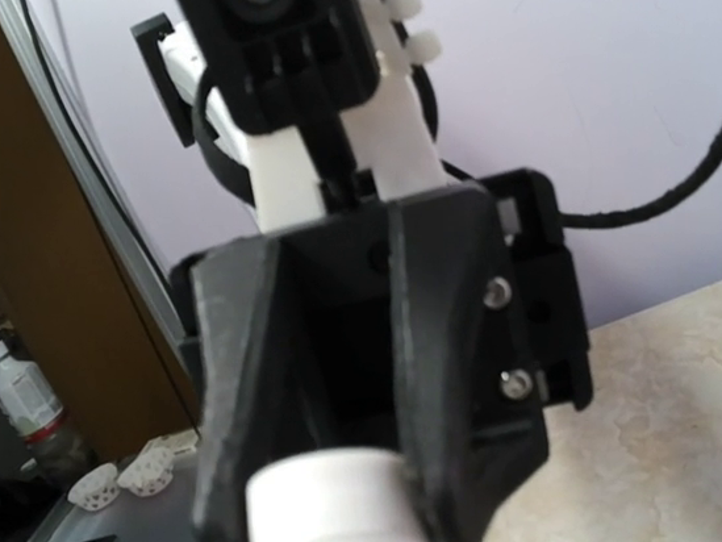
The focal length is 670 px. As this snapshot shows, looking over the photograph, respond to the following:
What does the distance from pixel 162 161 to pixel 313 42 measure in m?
0.620

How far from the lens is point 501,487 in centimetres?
13.2

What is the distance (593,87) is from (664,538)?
439mm

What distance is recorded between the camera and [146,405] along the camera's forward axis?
86.1cm

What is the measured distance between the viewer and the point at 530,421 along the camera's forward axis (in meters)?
0.148

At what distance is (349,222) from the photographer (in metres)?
0.143

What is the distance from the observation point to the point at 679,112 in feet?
2.104

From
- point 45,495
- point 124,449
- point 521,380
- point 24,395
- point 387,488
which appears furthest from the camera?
point 45,495

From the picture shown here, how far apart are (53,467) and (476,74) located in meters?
0.726

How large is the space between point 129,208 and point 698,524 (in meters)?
0.636

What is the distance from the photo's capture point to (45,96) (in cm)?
67.3

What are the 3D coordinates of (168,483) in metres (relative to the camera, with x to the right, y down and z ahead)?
(-0.228, 0.252, 0.759)

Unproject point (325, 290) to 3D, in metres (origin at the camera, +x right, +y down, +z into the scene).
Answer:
(-0.008, 0.004, 0.143)

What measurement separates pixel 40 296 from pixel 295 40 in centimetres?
85.6

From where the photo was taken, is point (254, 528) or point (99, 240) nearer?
point (254, 528)

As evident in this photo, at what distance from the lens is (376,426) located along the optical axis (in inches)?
5.58

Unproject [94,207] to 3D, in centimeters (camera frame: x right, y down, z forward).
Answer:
(-29.5, -7.1, 71.1)

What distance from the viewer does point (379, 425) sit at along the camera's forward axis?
0.142m

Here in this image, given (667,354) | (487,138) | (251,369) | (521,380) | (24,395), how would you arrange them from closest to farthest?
(251,369), (521,380), (667,354), (487,138), (24,395)

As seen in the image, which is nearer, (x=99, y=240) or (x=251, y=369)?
(x=251, y=369)

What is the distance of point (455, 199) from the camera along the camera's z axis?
0.134 metres

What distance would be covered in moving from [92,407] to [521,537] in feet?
2.185
